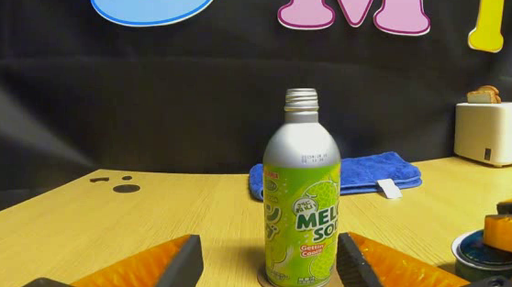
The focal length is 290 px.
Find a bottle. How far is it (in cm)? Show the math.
Position in the image: (301, 156)
Endpoints: (263, 189), (339, 189)
Apparent span = 339 - 263 = 76 px
Physical span ~ 5.7 cm
Depth = focal length * physical span / apparent span = 290 * 5.7 / 76 = 21.8 cm
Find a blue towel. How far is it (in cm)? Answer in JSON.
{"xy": [383, 165], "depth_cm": 57.2}
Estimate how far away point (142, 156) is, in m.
0.59
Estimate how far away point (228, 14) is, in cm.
52.7
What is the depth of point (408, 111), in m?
0.64
